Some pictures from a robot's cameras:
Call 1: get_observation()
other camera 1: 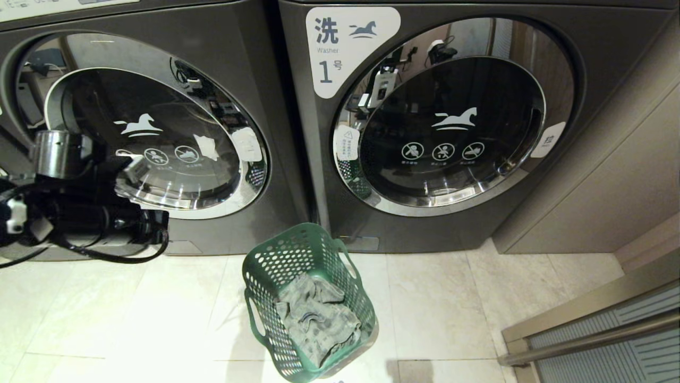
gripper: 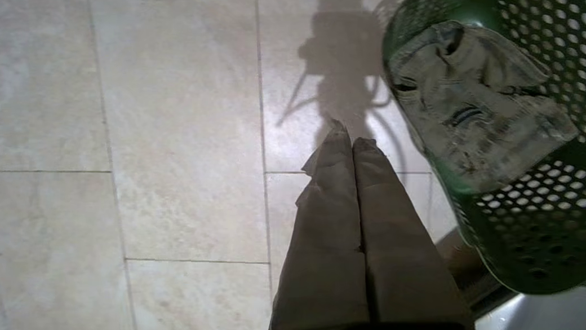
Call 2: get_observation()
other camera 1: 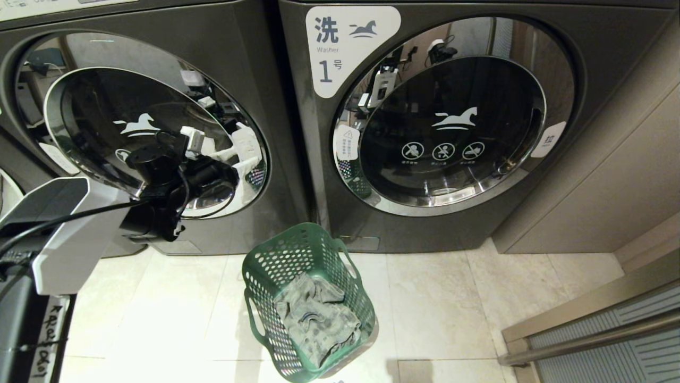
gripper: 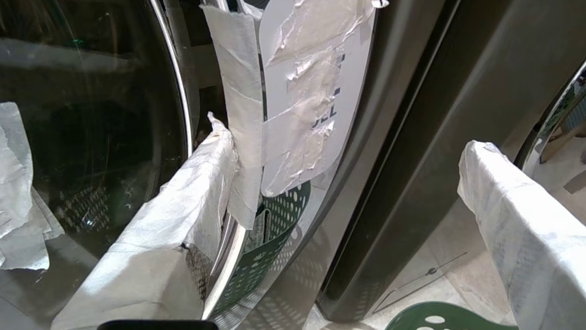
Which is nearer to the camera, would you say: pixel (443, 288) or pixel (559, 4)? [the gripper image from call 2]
Pixel (559, 4).
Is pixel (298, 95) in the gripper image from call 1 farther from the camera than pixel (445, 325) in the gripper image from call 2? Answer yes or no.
Yes.
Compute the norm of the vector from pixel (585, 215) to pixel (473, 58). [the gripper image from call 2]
Around 92.4 centimetres.
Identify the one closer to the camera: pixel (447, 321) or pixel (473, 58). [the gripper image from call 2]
Pixel (473, 58).
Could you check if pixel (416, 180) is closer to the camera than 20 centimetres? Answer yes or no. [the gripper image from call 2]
No.
